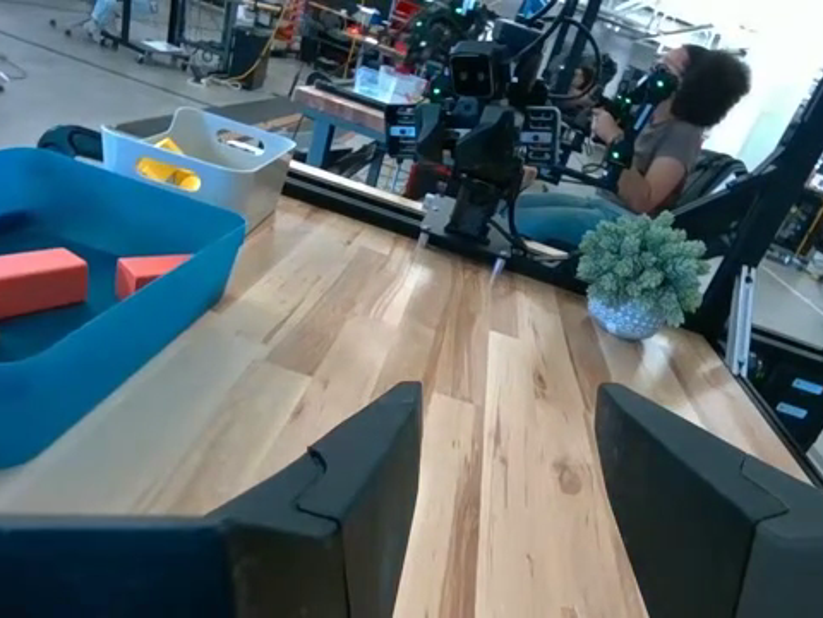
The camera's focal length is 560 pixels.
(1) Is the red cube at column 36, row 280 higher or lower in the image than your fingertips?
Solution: In the image, the red cube at column 36, row 280 appears higher than the fingertips.
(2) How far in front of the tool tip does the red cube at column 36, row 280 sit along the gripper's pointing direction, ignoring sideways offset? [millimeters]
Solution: Only counting the approach direction, the red cube at column 36, row 280 is forward of the fingertip plane by 241 millimeters.
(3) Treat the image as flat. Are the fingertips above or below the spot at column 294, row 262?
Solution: In the image, the fingertips are below the spot at column 294, row 262.
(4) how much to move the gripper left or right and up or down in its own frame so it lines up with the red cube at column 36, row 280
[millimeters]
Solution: Aligning the claw with the red cube at column 36, row 280 in the gripper's own frame takes 288 millimeters to the left and 45 millimeters down.
